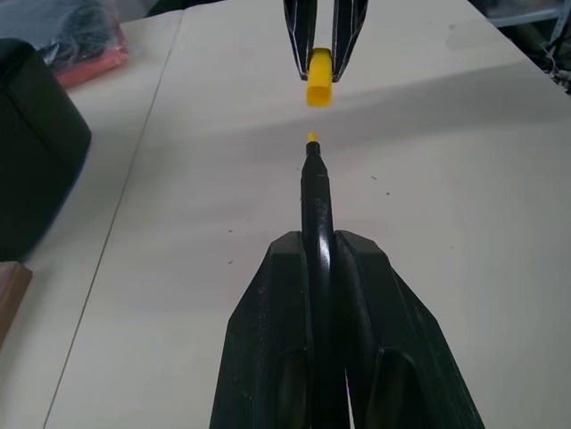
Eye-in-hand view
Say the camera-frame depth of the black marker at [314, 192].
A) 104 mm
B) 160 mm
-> A
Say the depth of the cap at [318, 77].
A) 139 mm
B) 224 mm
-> A
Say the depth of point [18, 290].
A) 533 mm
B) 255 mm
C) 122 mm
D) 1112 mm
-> B
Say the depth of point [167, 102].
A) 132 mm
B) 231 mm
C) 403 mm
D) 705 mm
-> C
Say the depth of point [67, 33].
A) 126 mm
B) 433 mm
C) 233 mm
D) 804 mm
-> B
